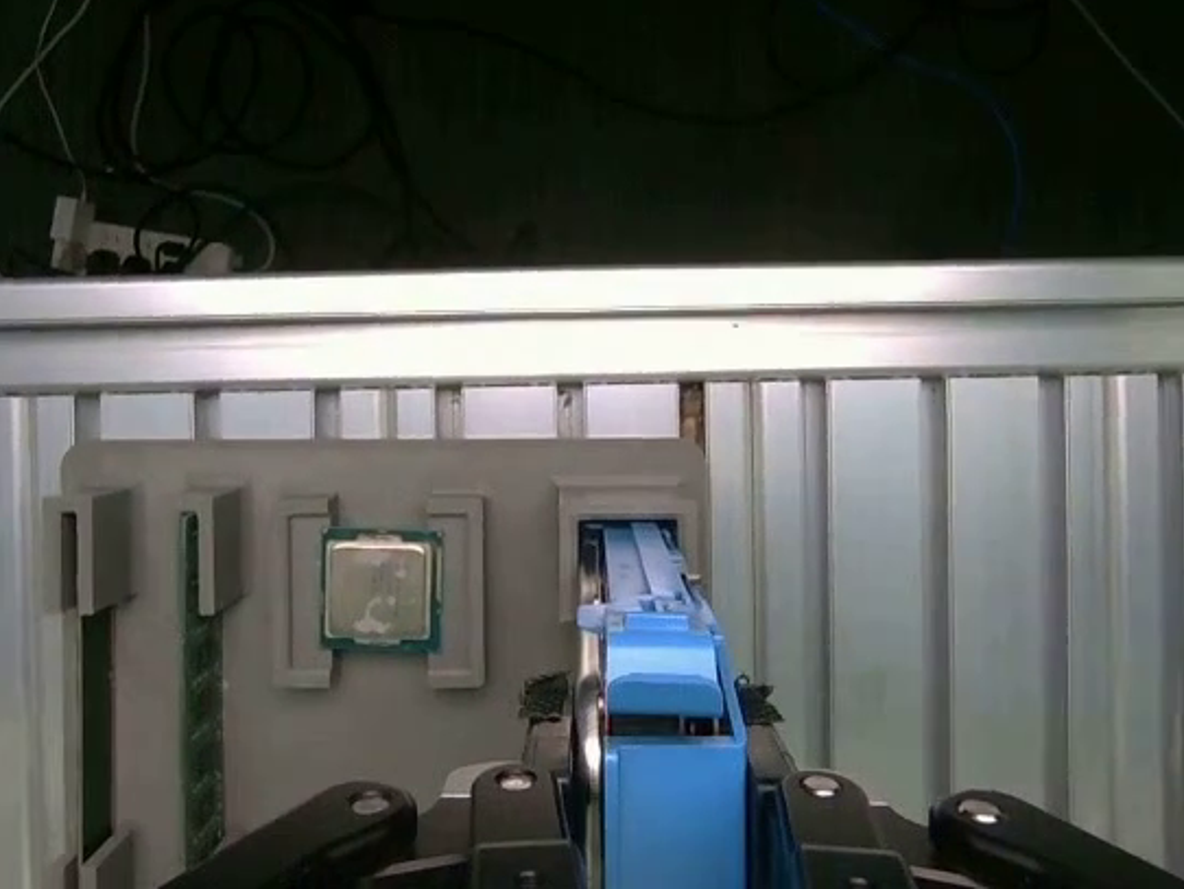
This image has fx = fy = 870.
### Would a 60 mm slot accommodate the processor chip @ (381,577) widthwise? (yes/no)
Yes.

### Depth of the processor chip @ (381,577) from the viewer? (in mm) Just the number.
259

